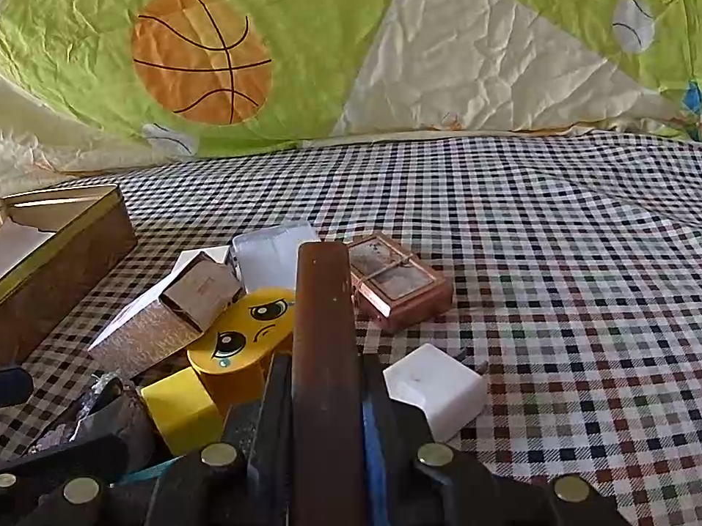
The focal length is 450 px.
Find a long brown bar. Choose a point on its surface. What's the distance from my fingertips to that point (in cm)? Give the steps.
Where the fingertips would meet: pixel (324, 375), depth ≈ 12.9 cm
Long brown bar: pixel (329, 518), depth ≈ 7.9 cm
Ahead = object depth − fingertip depth = 7.9 − 12.9 = -5.0 cm
Right of the fingertips ≈ 0.1 cm
Down from the fingertips ≈ 1.7 cm
Total distance = √(ahead² + right² + down²) = √((-5.0)² + 0.1² + 1.7²) = 5.3 cm
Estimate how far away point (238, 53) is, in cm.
43.1
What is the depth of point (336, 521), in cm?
7.8
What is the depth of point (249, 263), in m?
0.261
